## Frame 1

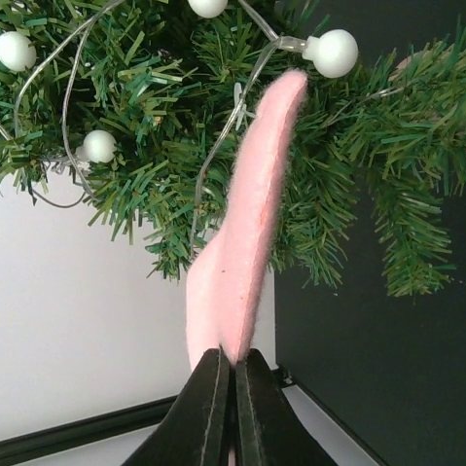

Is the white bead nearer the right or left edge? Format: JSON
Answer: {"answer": "right"}
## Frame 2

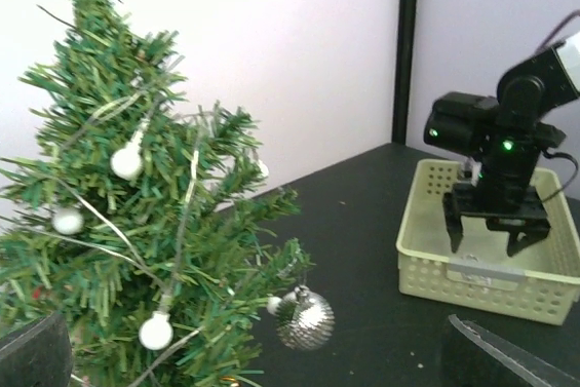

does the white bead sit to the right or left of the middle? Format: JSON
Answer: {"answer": "left"}
